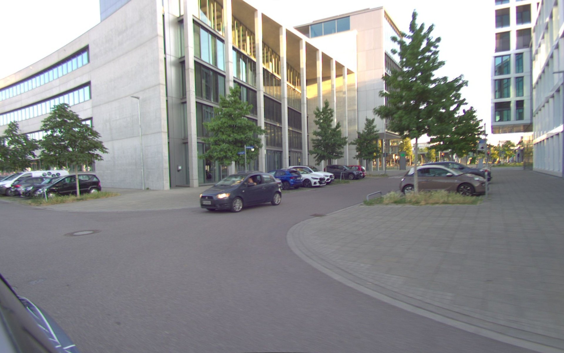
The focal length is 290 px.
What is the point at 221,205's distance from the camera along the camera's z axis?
11.0 metres

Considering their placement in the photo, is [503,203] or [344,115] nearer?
[503,203]

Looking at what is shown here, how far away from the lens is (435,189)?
13528mm

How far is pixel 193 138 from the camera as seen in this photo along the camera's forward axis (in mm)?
24030

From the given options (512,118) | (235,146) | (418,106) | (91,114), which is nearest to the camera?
(418,106)

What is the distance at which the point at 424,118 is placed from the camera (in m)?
12.2

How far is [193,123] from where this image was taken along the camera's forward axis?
24.0 meters

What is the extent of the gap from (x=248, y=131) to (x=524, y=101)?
46.6 metres

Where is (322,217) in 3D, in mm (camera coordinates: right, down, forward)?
(1551, 1396, 10137)

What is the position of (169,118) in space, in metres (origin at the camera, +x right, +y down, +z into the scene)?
(-9.27, -4.70, 25.02)

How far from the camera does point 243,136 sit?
17.2 metres

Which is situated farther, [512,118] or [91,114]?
[512,118]

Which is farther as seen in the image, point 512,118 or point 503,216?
point 512,118

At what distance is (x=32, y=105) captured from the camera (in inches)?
1478

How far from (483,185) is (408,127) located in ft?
14.6

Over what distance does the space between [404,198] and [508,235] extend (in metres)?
6.58

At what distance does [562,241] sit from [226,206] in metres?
9.00

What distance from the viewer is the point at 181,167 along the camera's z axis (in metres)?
25.9

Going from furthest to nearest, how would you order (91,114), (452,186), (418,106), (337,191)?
(91,114)
(337,191)
(452,186)
(418,106)

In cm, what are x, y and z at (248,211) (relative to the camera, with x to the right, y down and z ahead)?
(-114, 136, 1137)

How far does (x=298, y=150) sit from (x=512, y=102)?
107 feet

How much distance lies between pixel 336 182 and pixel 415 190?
1295 centimetres

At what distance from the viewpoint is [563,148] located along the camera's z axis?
21.7m
